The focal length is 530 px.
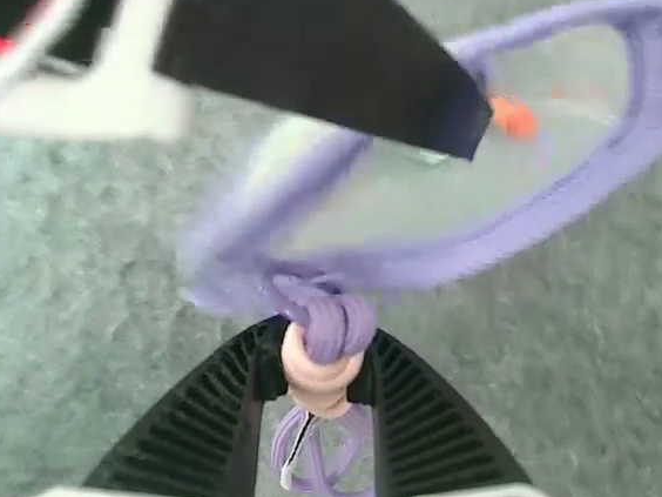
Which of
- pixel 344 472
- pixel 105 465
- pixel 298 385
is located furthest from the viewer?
pixel 344 472

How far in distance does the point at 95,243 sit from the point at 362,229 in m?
0.150

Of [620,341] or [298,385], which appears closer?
[298,385]

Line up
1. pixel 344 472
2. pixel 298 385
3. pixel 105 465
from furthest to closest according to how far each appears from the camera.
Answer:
pixel 344 472 > pixel 298 385 > pixel 105 465

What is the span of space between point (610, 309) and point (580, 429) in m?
0.062

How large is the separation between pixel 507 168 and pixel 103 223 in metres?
0.230

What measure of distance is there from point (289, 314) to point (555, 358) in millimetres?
195

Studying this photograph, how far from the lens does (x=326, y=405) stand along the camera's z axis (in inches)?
4.90

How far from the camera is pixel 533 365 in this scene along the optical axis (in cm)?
26.8

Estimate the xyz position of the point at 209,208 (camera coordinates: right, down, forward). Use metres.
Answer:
(-0.069, -0.023, 0.304)

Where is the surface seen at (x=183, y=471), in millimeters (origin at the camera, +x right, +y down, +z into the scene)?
(-23, 35, 85)

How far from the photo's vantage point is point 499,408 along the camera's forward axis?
265mm

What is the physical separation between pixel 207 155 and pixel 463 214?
5.91 inches

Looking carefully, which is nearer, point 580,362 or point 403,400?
point 403,400

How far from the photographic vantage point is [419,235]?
0.289 m

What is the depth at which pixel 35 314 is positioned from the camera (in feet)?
0.969

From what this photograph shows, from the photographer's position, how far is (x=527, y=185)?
11.55 inches

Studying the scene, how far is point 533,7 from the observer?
1.043 ft

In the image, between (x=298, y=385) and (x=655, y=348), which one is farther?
(x=655, y=348)

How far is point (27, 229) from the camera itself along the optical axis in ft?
1.010

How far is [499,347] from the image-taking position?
27.2 cm

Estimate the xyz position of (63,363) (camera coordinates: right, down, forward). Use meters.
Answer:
(-0.142, 0.061, 0.287)

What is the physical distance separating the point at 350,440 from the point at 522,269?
0.125m
